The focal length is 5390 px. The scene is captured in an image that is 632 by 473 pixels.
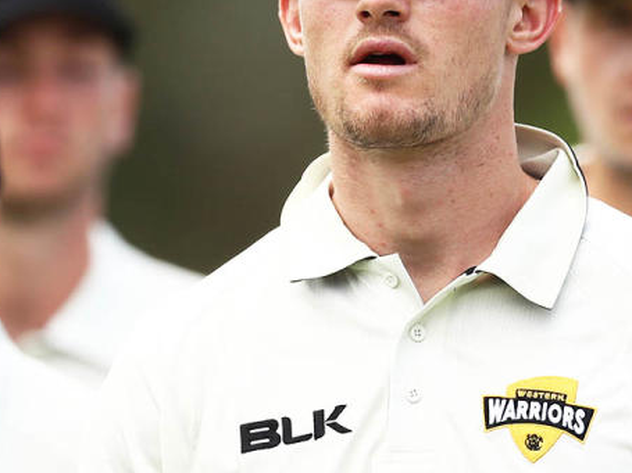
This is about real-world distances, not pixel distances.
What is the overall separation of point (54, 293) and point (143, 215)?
16.6 metres

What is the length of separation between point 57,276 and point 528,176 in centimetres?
725

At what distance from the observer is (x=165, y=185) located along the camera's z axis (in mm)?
35018

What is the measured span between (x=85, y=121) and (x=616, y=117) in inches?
123

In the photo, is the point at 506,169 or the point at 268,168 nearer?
the point at 506,169

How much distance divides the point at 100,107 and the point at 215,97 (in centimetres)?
1608

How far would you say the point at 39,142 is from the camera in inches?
729

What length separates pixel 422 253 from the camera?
34.8 ft

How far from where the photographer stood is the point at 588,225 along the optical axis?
1077cm

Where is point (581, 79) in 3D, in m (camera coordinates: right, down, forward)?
(0.81, -0.48, 16.55)

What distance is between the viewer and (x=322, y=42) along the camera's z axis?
10435mm

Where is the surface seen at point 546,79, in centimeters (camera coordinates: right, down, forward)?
(131, -89, 3071)

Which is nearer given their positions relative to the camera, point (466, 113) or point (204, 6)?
point (466, 113)

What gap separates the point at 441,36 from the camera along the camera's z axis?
33.9ft

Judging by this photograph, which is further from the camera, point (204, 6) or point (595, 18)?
point (204, 6)

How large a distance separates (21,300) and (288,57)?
55.9ft

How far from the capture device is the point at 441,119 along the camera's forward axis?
10.3 m

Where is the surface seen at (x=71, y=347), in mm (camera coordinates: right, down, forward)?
(-796, 362, 17566)

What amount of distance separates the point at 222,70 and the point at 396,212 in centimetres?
2471

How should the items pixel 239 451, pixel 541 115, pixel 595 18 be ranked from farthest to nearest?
pixel 541 115 → pixel 595 18 → pixel 239 451

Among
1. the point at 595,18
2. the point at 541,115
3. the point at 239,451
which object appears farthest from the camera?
the point at 541,115

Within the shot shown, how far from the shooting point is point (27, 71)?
19014mm

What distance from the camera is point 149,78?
35.3m
